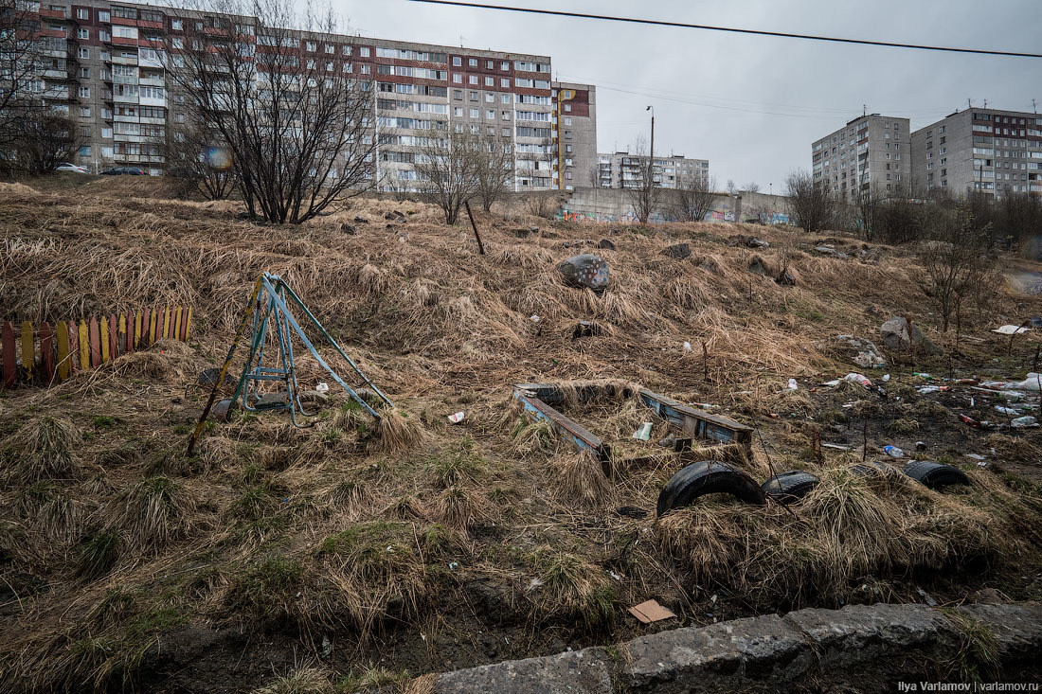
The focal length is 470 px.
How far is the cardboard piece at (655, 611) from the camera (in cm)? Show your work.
Edge pixels: (628, 610), (676, 616)
Physical size: about 21.2 cm
Size in pixels = sqrt((676 - 628)^2 + (616 - 610)^2) = 48 px
Distance = focal length * physical size / size in pixels = 470 * 21.2 / 48 = 207.6 cm
